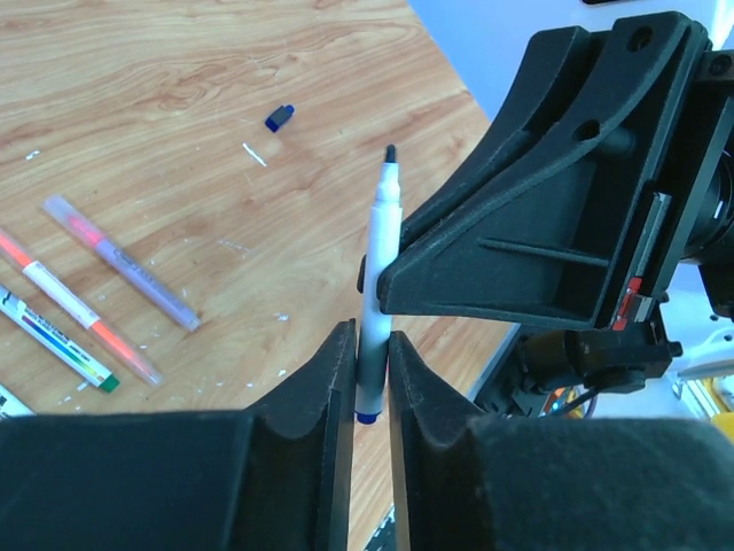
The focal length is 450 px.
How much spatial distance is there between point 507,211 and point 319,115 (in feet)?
1.16

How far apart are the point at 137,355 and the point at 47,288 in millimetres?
63

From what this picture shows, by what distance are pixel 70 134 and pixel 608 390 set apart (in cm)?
47.3

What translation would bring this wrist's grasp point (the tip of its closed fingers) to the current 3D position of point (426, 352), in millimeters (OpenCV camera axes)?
(50, 50, 273)

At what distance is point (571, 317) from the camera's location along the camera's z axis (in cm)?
15.3

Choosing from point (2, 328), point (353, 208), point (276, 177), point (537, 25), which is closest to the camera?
point (2, 328)

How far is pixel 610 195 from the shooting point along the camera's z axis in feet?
0.49

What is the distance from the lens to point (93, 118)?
315 mm

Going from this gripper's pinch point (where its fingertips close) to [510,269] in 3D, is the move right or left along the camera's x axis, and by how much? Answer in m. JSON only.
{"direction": "right", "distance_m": 0.046}

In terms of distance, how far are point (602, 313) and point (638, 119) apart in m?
0.07

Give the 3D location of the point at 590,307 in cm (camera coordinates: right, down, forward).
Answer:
(7.5, 1.0, 15.4)

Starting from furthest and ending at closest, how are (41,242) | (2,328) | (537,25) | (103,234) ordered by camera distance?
(537,25) → (103,234) → (41,242) → (2,328)

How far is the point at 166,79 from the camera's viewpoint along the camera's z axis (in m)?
0.36

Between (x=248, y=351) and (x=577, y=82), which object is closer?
(x=577, y=82)

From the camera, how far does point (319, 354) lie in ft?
0.37

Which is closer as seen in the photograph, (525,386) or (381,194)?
(381,194)

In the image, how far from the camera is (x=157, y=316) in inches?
11.69

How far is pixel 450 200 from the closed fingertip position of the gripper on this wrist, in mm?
51

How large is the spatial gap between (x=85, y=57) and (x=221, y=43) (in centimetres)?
12.0

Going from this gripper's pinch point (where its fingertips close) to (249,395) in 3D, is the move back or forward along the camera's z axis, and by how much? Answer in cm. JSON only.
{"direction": "forward", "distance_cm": 16.5}

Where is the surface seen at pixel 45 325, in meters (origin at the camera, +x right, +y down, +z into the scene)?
(-0.186, 0.026, 0.251)

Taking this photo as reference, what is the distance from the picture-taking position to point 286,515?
5.4 centimetres

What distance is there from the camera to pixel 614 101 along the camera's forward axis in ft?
0.44

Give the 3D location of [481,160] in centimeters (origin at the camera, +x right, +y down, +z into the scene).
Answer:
(3.6, -4.0, 15.1)

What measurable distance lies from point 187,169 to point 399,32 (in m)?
0.38

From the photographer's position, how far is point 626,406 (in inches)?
23.41
